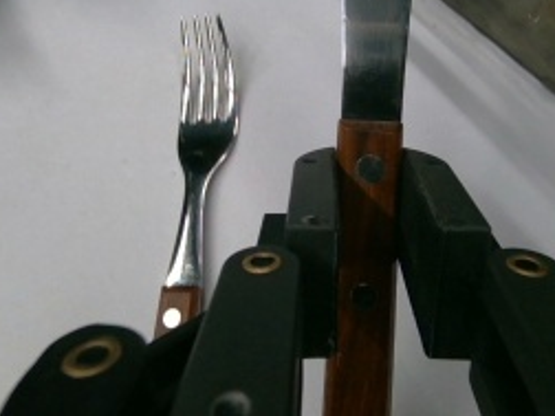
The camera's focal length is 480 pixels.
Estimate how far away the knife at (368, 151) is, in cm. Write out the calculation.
Real size ≈ 1.2 cm
Opposite edges: (337, 150), (401, 153)
Apparent size = √((401 − 337)² + (153 − 150)²) = 64 px
Distance from the camera = focal length × real size / apparent size = 480 × 1.2 / 64 = 9.0 cm
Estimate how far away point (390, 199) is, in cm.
9.1
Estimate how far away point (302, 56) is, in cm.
19.7
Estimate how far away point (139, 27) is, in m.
0.219
